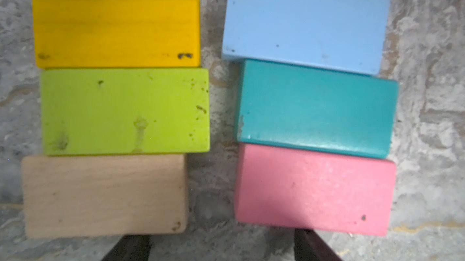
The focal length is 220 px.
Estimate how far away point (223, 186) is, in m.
0.097
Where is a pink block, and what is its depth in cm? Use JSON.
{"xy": [297, 188], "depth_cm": 8.5}
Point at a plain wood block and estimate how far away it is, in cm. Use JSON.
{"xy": [89, 195], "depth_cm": 8.2}
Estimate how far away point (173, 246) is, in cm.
9.8
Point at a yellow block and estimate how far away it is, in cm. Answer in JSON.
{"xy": [102, 24], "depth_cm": 7.9}
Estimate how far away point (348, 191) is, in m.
0.085
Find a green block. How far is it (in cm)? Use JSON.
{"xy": [111, 111], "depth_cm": 8.0}
